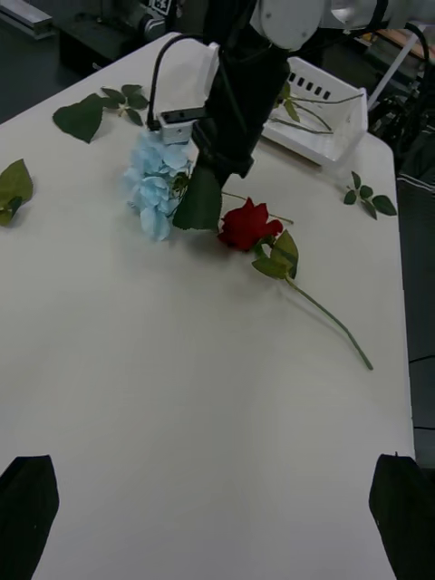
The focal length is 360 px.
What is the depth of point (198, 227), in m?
0.449
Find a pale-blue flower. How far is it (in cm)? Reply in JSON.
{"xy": [154, 182], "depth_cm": 45.5}
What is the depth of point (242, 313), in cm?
48.3
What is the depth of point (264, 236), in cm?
52.9
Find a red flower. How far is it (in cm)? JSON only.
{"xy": [246, 224], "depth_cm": 51.0}
